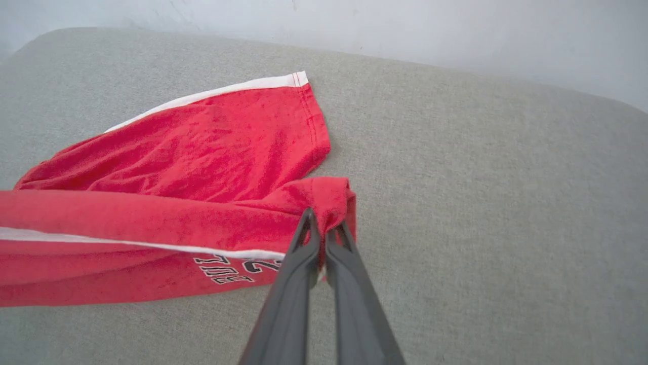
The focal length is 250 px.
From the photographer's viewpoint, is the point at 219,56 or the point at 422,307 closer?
the point at 422,307

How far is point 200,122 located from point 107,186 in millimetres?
112

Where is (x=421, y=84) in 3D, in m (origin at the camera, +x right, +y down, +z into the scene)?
(0.127, -0.125, 0.317)

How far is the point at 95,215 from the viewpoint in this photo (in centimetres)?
12.9

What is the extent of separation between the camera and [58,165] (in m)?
0.245

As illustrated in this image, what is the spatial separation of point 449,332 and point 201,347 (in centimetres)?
20.0

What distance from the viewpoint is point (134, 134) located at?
278 mm

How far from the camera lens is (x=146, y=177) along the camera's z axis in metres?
0.248

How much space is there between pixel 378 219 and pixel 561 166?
209mm

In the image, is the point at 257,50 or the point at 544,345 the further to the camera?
the point at 257,50

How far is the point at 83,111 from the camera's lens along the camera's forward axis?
324 millimetres

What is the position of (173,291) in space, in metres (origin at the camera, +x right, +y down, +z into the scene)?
(-0.124, 0.091, 0.204)

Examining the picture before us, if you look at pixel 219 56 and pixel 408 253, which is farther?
pixel 219 56

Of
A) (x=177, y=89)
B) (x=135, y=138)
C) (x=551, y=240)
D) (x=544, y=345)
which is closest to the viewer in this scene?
(x=544, y=345)

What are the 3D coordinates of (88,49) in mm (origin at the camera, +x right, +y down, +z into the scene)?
(-407, -231, 411)

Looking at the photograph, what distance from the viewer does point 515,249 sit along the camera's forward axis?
0.707ft

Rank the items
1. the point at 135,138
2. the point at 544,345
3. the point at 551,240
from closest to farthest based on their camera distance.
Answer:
the point at 544,345 → the point at 551,240 → the point at 135,138

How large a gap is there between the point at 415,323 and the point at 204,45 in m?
0.454

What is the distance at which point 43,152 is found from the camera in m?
0.293

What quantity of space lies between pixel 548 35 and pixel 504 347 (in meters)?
0.424

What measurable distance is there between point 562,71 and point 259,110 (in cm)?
48.1

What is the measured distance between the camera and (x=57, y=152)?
263mm

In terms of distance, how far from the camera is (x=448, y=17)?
1.216 ft
